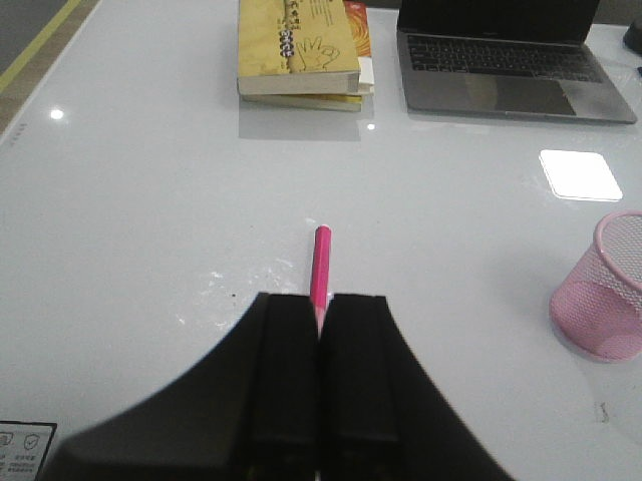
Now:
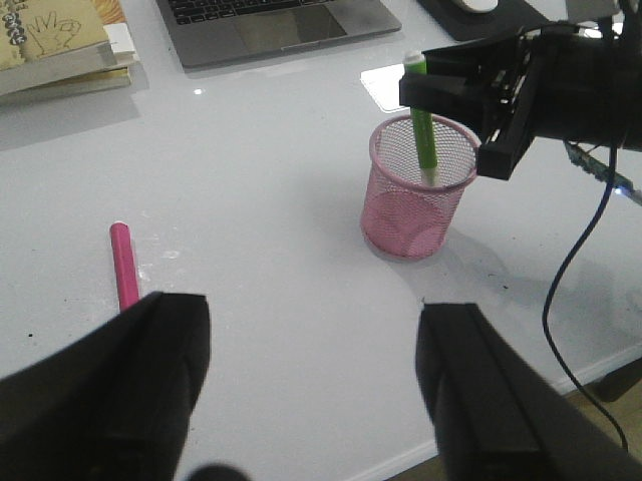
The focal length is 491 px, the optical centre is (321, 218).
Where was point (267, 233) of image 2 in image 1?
[450, 280]
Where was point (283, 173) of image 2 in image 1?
[478, 228]
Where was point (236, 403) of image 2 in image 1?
hidden
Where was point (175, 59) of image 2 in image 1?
[401, 99]
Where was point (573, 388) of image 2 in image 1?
out of view
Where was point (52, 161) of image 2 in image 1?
[282, 158]
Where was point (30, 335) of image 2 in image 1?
[233, 295]
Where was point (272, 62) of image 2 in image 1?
[491, 123]
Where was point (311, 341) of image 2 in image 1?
[472, 397]
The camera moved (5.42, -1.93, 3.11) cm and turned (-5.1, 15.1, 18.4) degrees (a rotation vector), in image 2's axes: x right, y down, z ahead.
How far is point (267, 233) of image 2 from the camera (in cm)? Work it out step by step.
In image 1: (450, 280)
Lens distortion: small
Corrected for the turn = (450, 280) rotated by (5.1, -15.1, -18.4) degrees = (325, 213)
Parallax in x = 325 - 267 = 58 px
Pixels from centre = 325 - 321 = 4 px
Depth = (focal length * move right - pixels from centre * move ahead) / parallax = (491 * 5.42 - 4 * 3.11) / 58 = (2661.22 - 12.44) / 58 = 2648.78 / 58 = 45.7 cm
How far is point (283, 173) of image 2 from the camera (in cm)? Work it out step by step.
In image 1: (478, 228)
Lens distortion: small
Corrected for the turn = (478, 228) rotated by (5.1, -15.1, -18.4) degrees = (335, 157)
Parallax in x = 335 - 283 = 52 px
Pixels from centre = 335 - 321 = 14 px
Depth = (focal length * move right - pixels from centre * move ahead) / parallax = (491 * 5.42 - 14 * 3.11) / 52 = (2661.22 - 43.54) / 52 = 2617.68 / 52 = 50.3 cm
